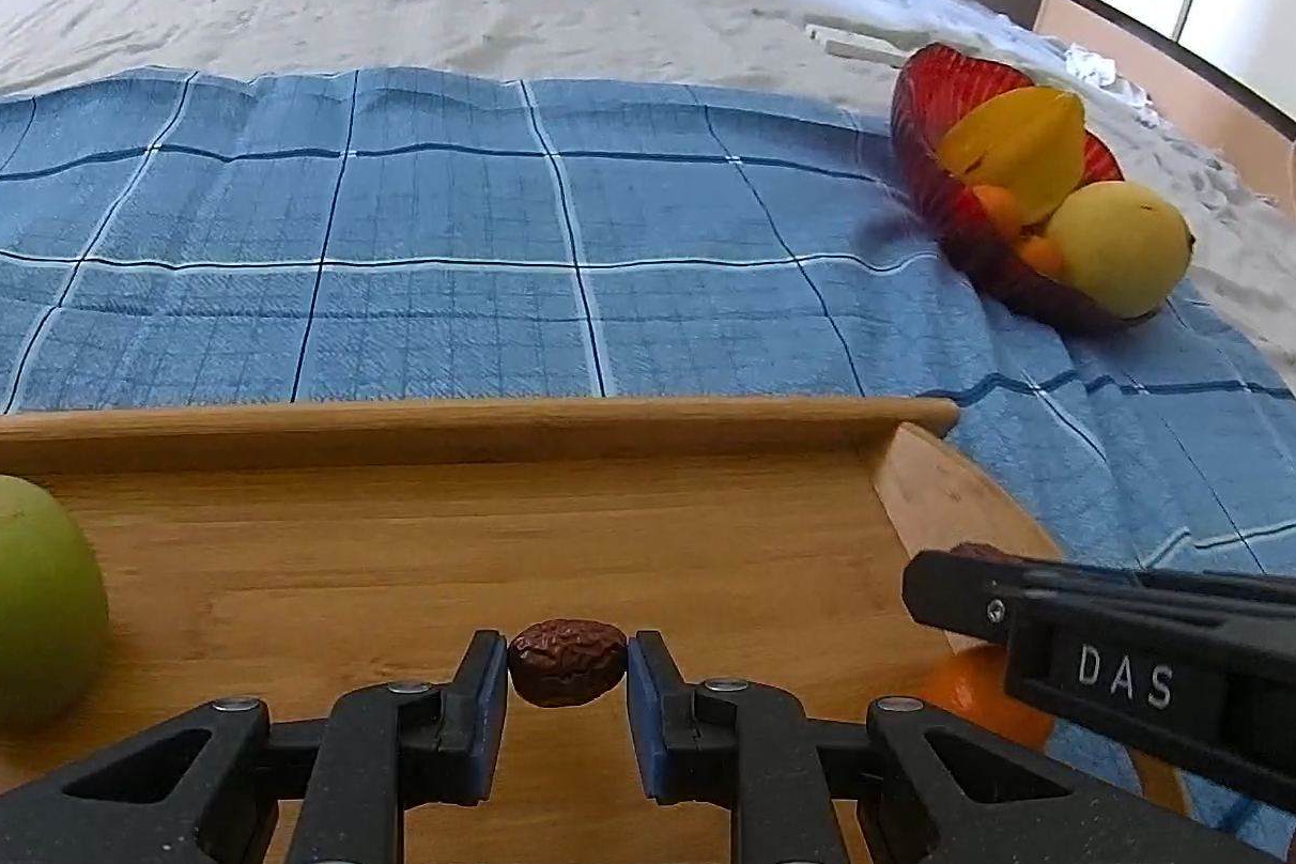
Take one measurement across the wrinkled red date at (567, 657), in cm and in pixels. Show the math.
Actual size ≈ 1.7 cm
Edge pixels: (567, 618), (567, 707)
Apparent size = 707 - 618 = 89 px
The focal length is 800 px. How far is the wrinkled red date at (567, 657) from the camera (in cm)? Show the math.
Depth = focal length · actual size / apparent size = 800 · 1.7 / 89 = 15.3 cm
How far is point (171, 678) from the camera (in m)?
0.176
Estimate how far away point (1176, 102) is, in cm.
95.8
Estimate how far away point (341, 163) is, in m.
0.368
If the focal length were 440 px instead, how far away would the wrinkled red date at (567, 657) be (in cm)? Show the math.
Depth = focal length · actual size / apparent size = 440 · 1.7 / 89 = 8.4 cm
